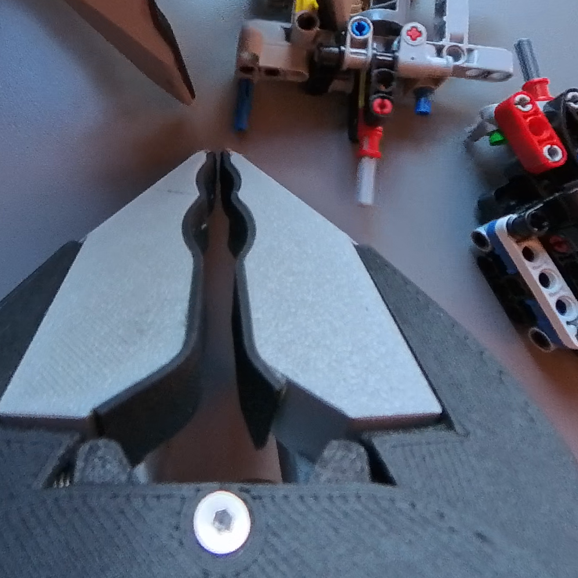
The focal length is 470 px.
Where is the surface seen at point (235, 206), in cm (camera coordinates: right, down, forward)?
(-1.3, -2.0, 10.7)

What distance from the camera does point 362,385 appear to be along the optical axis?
75 mm

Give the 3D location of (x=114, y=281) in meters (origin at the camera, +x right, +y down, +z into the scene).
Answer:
(-0.033, -0.002, 0.084)

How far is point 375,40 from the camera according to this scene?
13.7 centimetres

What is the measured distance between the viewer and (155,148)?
0.144 m

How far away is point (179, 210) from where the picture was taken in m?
0.102

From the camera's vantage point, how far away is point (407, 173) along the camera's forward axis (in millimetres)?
158

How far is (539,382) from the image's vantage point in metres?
0.161

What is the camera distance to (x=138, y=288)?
8.4 cm

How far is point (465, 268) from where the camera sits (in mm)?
159

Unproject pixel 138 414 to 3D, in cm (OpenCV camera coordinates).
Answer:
(-2.2, 1.7, 6.9)

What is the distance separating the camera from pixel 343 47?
132 mm
